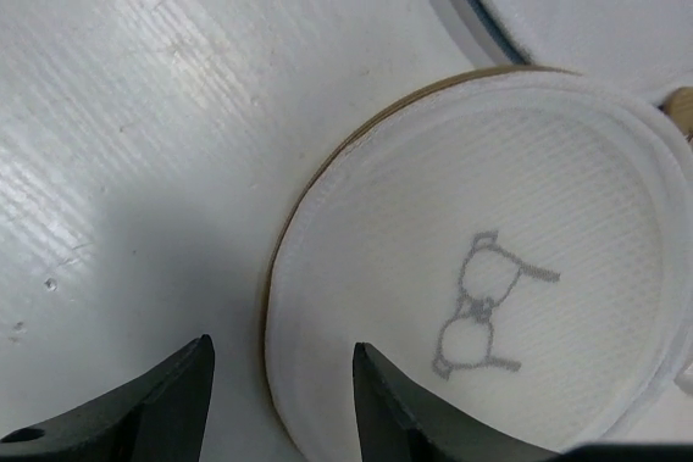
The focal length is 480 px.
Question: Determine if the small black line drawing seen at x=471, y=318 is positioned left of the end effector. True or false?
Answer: False.

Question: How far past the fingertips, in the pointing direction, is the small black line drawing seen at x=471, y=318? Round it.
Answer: 2 centimeters.

